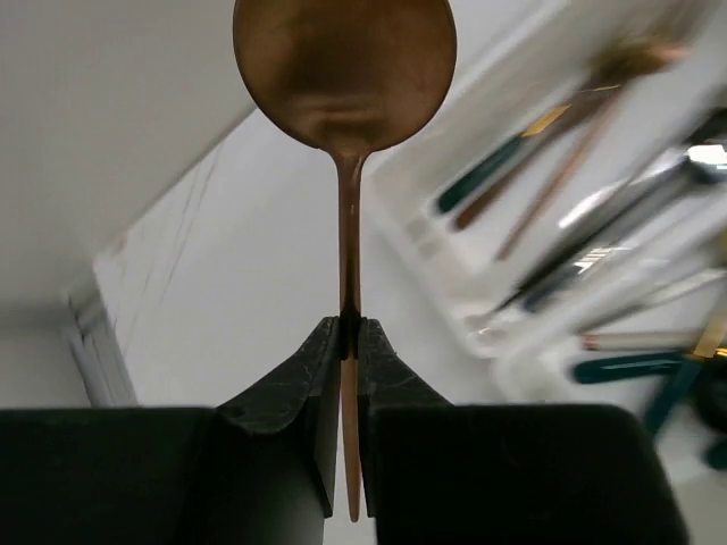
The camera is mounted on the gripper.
Depth estimate for point [569, 216], please.
Answer: 12.3 inches
Check: the copper spoon at [345, 67] nearer than 6 inches to camera?
Answer: Yep
Seen from the camera, which is farther off, point [462, 374] or point [386, 200]?
Answer: Point [462, 374]
Who is nearer to the camera, point [566, 93] or point [336, 366]?
Answer: Point [336, 366]
